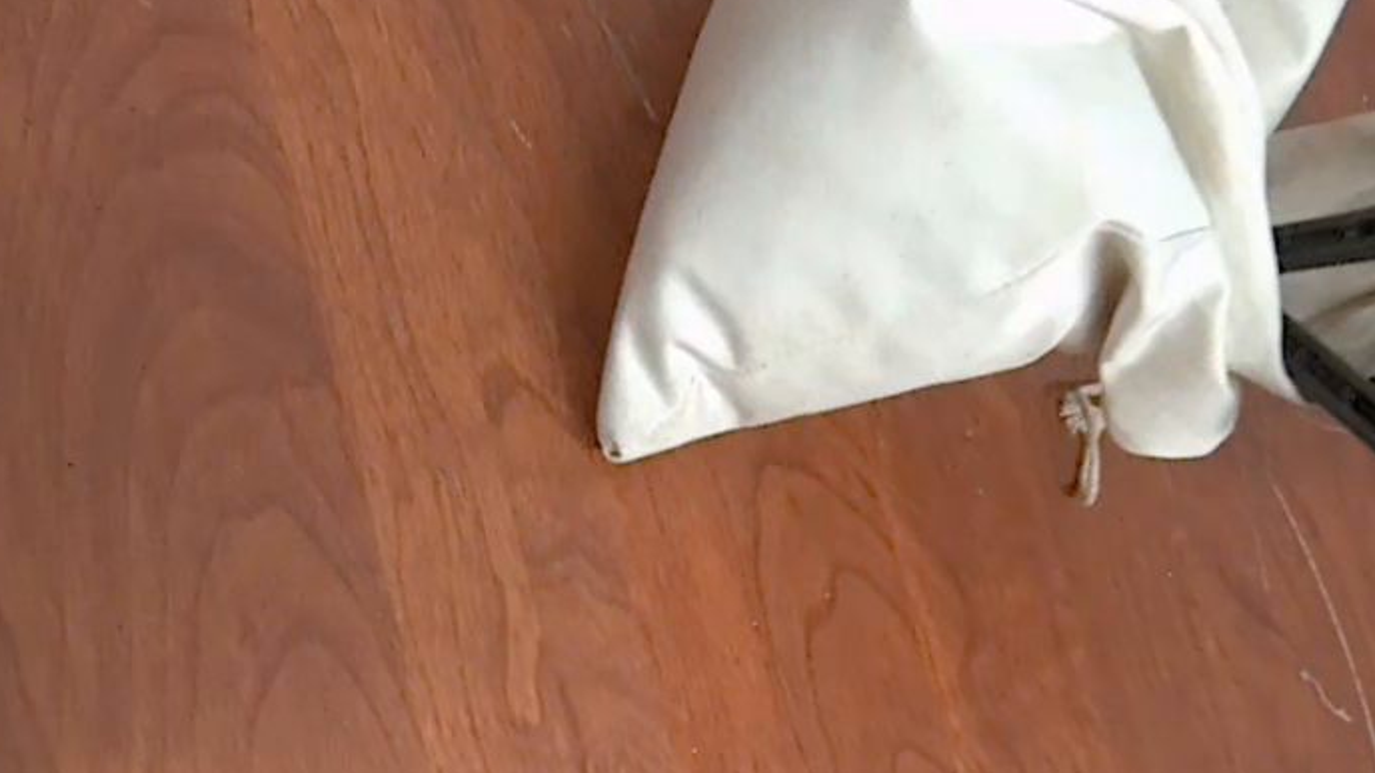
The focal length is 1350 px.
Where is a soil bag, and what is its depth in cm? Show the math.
Pixel: (938, 178)
Endpoints: (690, 66), (1267, 176)
Apparent span = sqrt((1267 - 690)**2 + (176 - 66)**2) = 587 px
True span ~ 12.4 cm
Depth = focal length * true span / apparent span = 1350 * 12.4 / 587 = 28.5 cm
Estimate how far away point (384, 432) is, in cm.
28.2
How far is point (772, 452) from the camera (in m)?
0.339
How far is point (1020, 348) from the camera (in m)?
0.289
